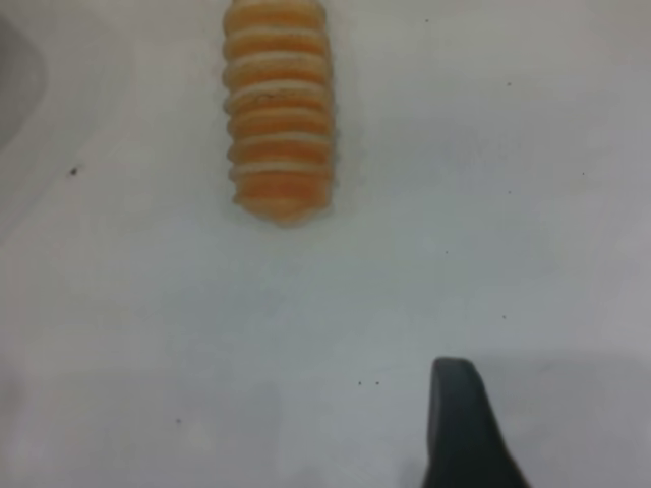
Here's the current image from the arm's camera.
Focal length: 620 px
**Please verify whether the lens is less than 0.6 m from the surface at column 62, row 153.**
yes

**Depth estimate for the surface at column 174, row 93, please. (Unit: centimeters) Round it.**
approx. 40 cm

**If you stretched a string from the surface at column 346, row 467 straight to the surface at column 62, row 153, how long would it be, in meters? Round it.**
approx. 0.27 m

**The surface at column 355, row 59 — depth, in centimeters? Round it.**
approx. 39 cm

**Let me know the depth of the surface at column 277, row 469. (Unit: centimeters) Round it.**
approx. 34 cm

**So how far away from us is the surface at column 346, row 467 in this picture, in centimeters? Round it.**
approx. 34 cm

